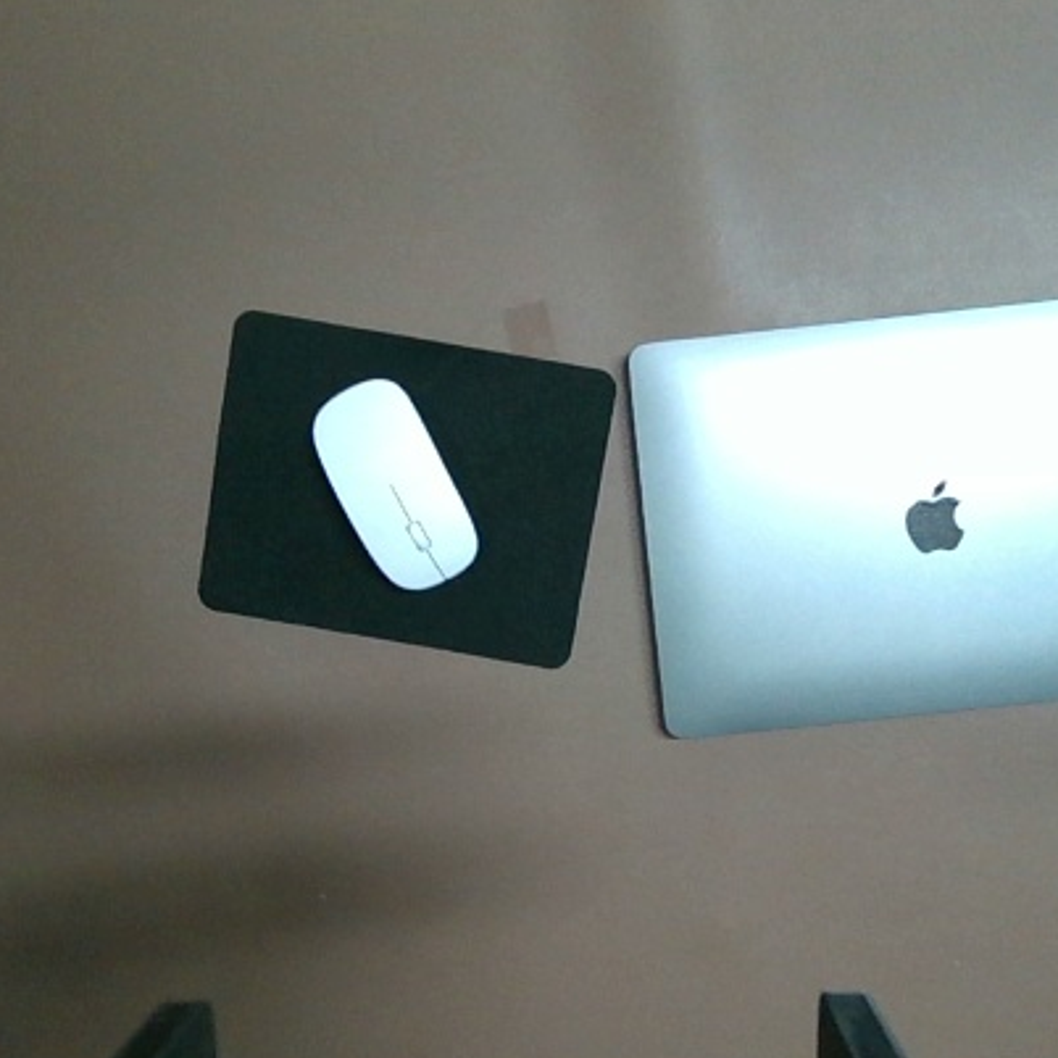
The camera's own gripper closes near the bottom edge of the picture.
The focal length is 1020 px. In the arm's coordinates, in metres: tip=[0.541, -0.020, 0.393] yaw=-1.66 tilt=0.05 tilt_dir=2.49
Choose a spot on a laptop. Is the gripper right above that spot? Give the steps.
Laptop: at (943, 511)
Going straight down, the gripper lands at: (589, 653)
Gap right in the picture: about 0.188 m
Gap up in the picture: about 0.072 m
Picture right, in the arm's axes = (cos(yaw), sin(yaw)) = (cos(-1.66), sin(-1.66)) = (-0.089, -0.996)
Picture up, in the arm's axes = (-sin(yaw), cos(yaw)) = (0.996, -0.089)
Move = gap right * picture right + gap up * picture up = 0.188 * (-0.089, -0.996) + 0.072 * (0.996, -0.089) = (0.055, -0.194) m
Target = tip + move = (0.541, -0.020) + (0.055, -0.194) = (0.596, -0.214) m
Length of the move = sqrt(0.055^2 + (-0.194)^2) = 0.202 m
Lined up (within 0.02 m)? 0.202 >= 0.02, so no
